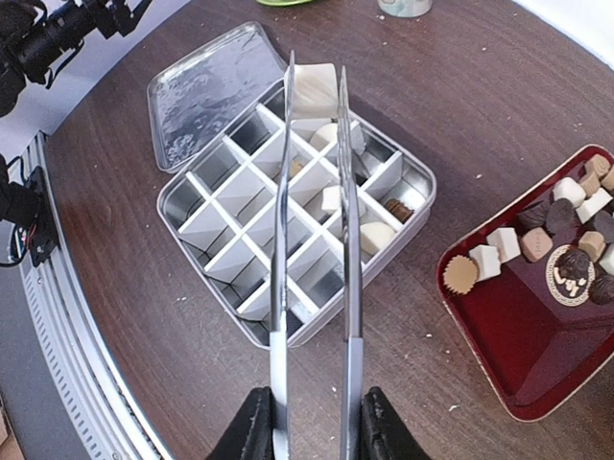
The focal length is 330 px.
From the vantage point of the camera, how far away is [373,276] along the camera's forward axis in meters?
0.263

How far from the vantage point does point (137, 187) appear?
1.197 feet

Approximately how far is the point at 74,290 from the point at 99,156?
0.199 metres

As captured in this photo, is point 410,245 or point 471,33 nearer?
point 410,245

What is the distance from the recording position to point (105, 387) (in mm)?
296

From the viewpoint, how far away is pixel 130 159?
15.13 inches

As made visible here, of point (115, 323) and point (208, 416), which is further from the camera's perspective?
point (115, 323)

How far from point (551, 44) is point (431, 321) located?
1.269ft

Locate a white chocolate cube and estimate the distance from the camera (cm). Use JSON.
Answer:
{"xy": [316, 88], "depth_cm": 14.2}

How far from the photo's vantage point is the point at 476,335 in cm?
23.5

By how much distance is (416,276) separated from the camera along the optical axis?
0.263 metres

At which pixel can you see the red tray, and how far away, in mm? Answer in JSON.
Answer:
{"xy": [508, 346], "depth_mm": 225}

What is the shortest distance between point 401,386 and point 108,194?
41.1cm

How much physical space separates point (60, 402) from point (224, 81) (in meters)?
0.483

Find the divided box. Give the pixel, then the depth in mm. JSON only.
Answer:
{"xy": [298, 335], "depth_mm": 221}

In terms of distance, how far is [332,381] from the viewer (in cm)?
25.2

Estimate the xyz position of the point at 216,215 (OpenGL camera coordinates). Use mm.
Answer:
(-86, 11, -287)

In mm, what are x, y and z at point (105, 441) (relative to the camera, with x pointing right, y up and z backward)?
(-245, -254, -272)

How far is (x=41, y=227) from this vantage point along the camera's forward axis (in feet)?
1.250

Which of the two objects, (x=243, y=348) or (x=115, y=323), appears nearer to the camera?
(x=243, y=348)
